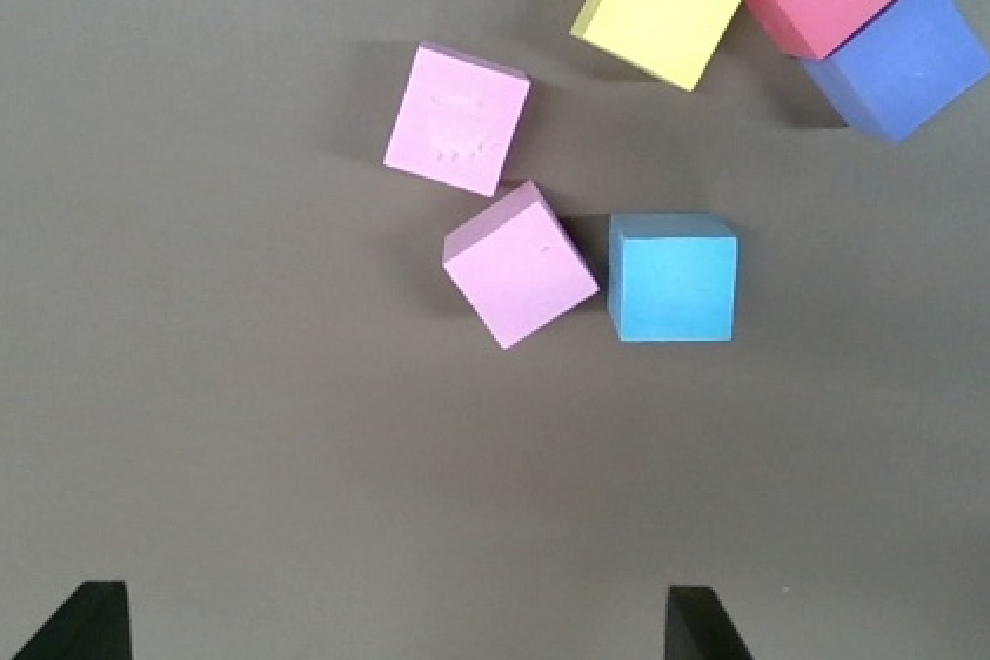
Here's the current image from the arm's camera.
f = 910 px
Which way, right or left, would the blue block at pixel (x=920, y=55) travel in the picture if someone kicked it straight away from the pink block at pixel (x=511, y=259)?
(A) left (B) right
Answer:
(B) right
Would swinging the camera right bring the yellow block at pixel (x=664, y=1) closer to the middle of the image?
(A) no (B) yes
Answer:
(B) yes
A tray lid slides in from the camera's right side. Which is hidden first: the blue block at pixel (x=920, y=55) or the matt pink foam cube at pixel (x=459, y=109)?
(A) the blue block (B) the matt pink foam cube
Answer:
(A) the blue block
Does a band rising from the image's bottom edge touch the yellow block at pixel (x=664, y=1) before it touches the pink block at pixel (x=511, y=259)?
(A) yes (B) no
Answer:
(B) no
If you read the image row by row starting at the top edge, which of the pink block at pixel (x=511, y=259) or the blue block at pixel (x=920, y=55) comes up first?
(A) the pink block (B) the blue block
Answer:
(B) the blue block
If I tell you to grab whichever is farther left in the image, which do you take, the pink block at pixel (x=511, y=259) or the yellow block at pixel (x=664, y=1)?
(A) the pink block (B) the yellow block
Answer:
(A) the pink block
